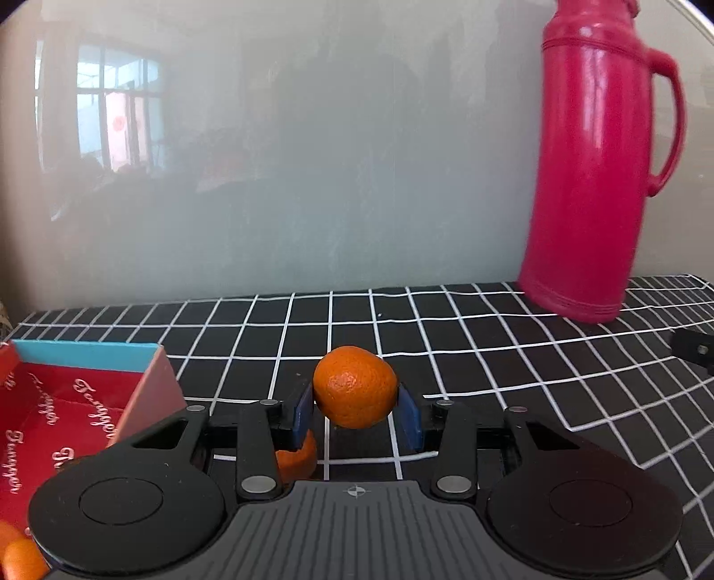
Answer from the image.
1. I'd like the distance from the camera to the mandarin located at x=355, y=386. [cm] Use a full sentence.
From the look of it, the mandarin located at x=355, y=386 is 12.7 cm from the camera.
2. Which one is farther, camera-wise: the open red box located at x=147, y=393 or the tall red thermos located at x=589, y=179? Use a full sentence.
Of the open red box located at x=147, y=393 and the tall red thermos located at x=589, y=179, the more distant from the viewpoint is the tall red thermos.
3. Kindly provide the distance between the mandarin located at x=355, y=386 and the tall red thermos located at x=589, y=179. [cm] Reply in plain English.
Straight-line distance, the mandarin located at x=355, y=386 to the tall red thermos located at x=589, y=179: 27.9 cm.
4. Check whether the distance from the camera to the pale wall located at x=313, y=156 is below 20 cm.
no
5. The pale wall located at x=313, y=156 and the black-and-white checked tablecloth located at x=491, y=357: distance? [cm] Use a full sentence.
The straight-line distance between the pale wall located at x=313, y=156 and the black-and-white checked tablecloth located at x=491, y=357 is 24.9 cm.
6. Let me know how far beyond the spot at pixel x=558, y=94 the spot at pixel x=223, y=295 sits along the viewing direction. [cm] Use a full sentence.
The offset in depth of the spot at pixel x=223, y=295 relative to the spot at pixel x=558, y=94 is 14.8 cm.
